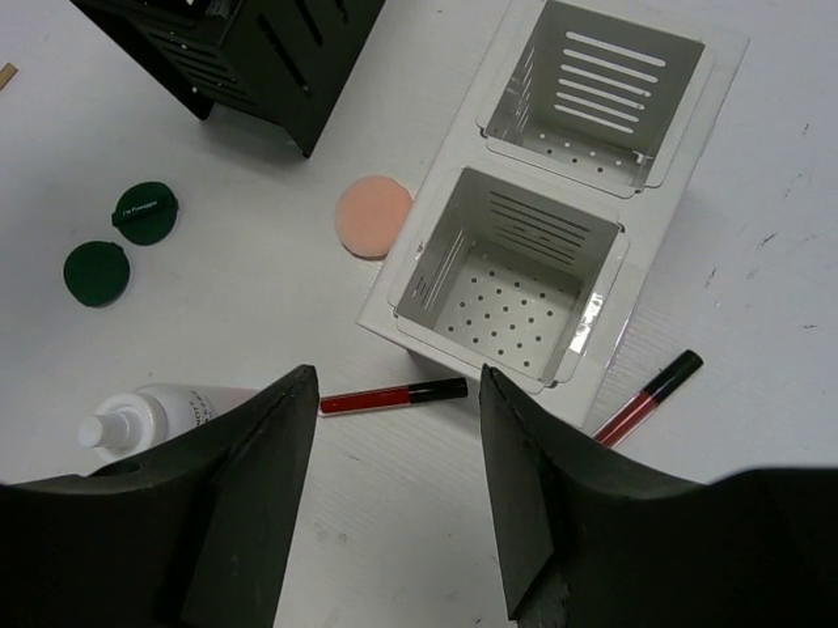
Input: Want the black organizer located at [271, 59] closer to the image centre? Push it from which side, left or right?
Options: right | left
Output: left
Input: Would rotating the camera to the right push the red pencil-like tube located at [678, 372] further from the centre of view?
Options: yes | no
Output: no
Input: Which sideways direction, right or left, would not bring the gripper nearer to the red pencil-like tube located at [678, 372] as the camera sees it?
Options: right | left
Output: left
